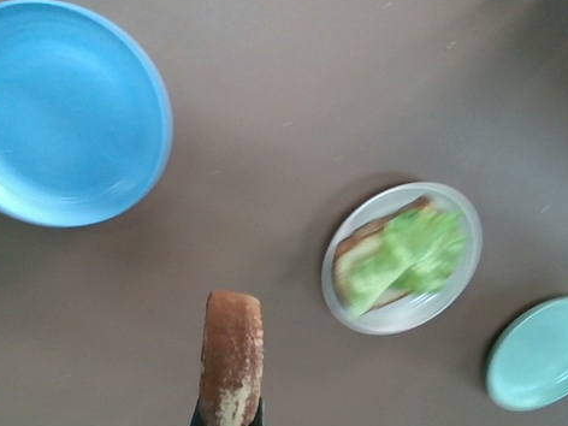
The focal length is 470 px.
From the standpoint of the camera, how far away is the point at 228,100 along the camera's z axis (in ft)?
1.549

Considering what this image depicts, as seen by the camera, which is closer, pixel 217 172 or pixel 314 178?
pixel 217 172

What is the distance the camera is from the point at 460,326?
0.668 meters

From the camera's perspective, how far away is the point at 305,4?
0.461m

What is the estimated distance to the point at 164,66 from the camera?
1.460ft

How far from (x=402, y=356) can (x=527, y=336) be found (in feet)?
0.651

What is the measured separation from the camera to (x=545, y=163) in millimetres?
602

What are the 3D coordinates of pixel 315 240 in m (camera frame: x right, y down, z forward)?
(0.037, 0.033, 0.558)

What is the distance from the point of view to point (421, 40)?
1.657 ft

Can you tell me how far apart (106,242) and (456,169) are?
41.3 cm

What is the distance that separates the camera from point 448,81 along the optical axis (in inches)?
20.81

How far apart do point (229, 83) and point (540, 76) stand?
14.10 inches

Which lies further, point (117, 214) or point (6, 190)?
point (117, 214)

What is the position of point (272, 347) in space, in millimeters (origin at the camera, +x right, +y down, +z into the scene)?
(-15, 174, 595)

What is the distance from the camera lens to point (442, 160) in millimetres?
563

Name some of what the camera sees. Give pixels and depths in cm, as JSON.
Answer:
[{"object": "ruffled green lettuce leaf", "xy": [413, 254], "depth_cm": 55.8}, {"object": "blue plate", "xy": [49, 110], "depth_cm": 42.4}, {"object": "beige plate", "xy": [414, 311], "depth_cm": 61.4}]

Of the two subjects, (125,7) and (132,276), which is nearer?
(125,7)

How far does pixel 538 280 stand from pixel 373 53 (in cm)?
41.4
